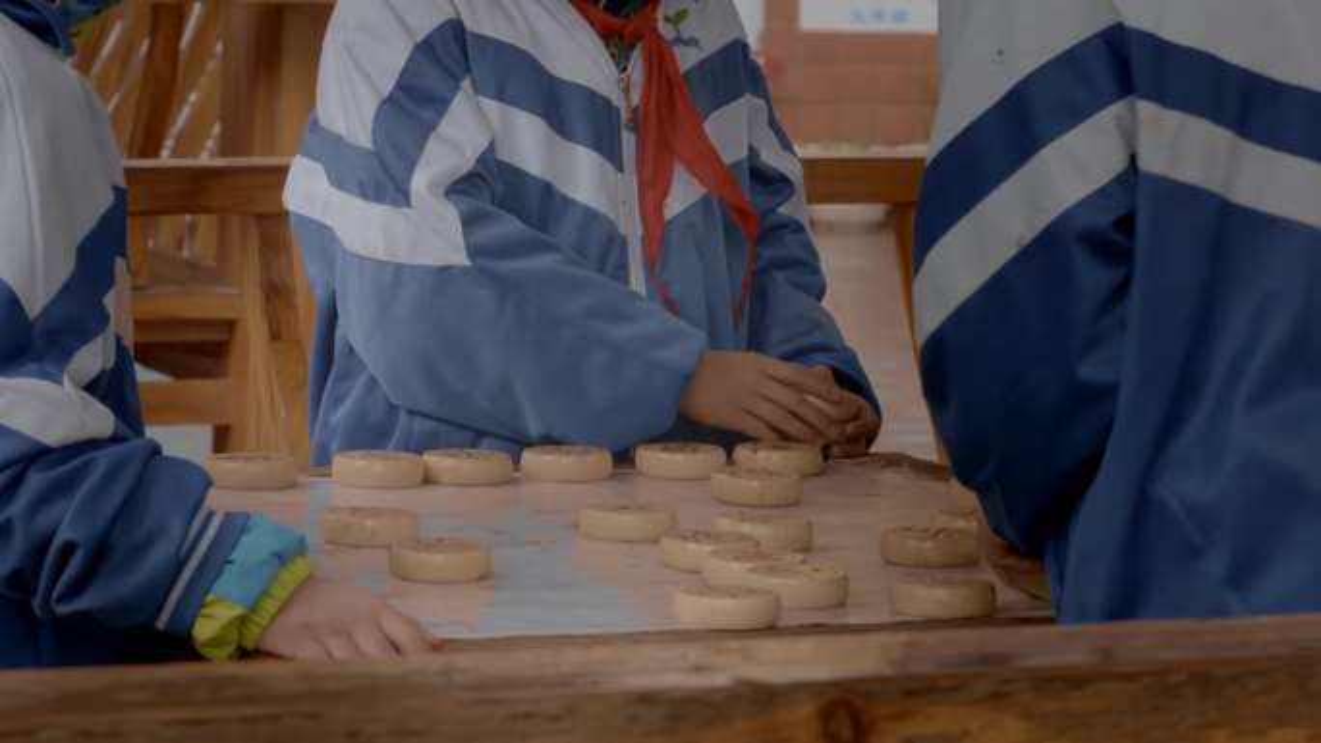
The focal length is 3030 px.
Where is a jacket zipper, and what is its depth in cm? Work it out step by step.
Pixel: (630, 182)
Edge pixels: (634, 51), (636, 292)
Apparent span = √((636 - 634)² + (292 - 51)²) = 241 px
Physical span ≈ 21.6 cm
Distance = focal length · physical span / apparent span = 3030 · 21.6 / 241 = 271.6 cm
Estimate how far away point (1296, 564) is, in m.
1.771
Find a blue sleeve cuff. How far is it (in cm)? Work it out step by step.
Pixel: (199, 568)
Edge pixels: (168, 632), (226, 514)
Apparent span = √((226 - 168)² + (632 - 514)²) = 131 px
Physical span ≈ 8.1 cm
Distance = focal length · physical span / apparent span = 3030 · 8.1 / 131 = 187.4 cm
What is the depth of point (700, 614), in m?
1.921
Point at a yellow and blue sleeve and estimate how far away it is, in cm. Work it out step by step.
Pixel: (250, 589)
Edge pixels: (207, 657), (288, 529)
Apparent span = √((288 - 207)² + (657 - 529)²) = 151 px
Physical span ≈ 9.3 cm
Distance = focal length · physical span / apparent span = 3030 · 9.3 / 151 = 186.6 cm
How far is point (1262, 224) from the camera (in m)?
1.776
